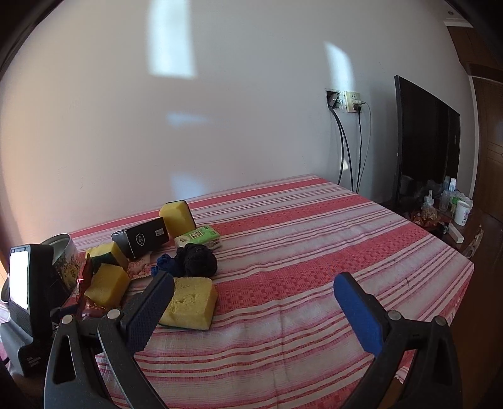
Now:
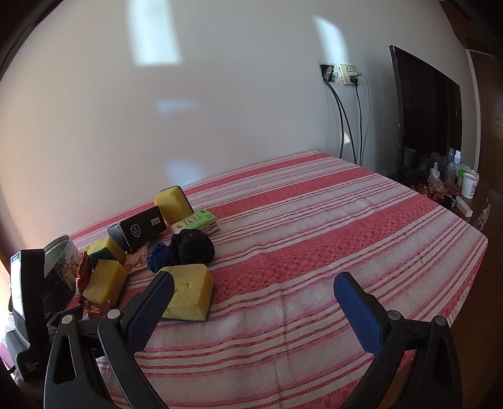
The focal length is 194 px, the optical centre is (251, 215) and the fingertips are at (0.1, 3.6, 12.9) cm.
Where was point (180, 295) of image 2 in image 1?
[186, 305]
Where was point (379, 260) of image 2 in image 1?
[369, 282]
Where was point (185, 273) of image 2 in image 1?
[191, 285]
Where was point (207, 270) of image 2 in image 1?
[212, 284]
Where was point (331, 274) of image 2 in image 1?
[325, 293]
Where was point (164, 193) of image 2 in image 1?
[170, 206]
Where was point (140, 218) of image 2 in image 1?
[145, 228]
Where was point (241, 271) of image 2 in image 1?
[242, 286]
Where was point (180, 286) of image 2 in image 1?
[186, 297]
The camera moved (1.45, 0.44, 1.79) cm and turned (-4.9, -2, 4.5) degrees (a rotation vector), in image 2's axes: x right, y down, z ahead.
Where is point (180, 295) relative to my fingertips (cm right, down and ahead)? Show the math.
In image 1: (186, 305)
Lens distortion: large, but it mostly cancels out here
Corrected for the turn = (186, 305) rotated by (4.9, 2, -4.5) degrees = (202, 289)
Shift in x = 202 - 180 = 22 px
Pixels from centre = 202 - 251 = -49 px
Depth = (focal length * move right - pixels from centre * move ahead) / shift = (194 * 1.45 - (-49) * 1.79) / 22 = (281.3 - (-87.71)) / 22 = 369.01 / 22 = 16.8 cm
Right of the camera: about -7.0 cm
Down from the camera: about 7.7 cm
From the fingertips = (right, down, depth) - fingertips = (-7.0, 7.7, 16.8) - (0.1, 3.6, 12.9) = (-7.1, 4.1, 3.9) cm
Between the fingers? no
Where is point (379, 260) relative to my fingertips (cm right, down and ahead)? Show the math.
In image 1: (369, 282)
Lens distortion: too large to triangulate
Depth by eye: about 16.5 cm
Right of the camera: about 13.1 cm
Down from the camera: about 4.6 cm
From the fingertips = (right, down, depth) - fingertips = (13.1, 4.6, 16.5) - (0.1, 3.6, 12.9) = (13.0, 1.0, 3.6) cm
Between the fingers? no
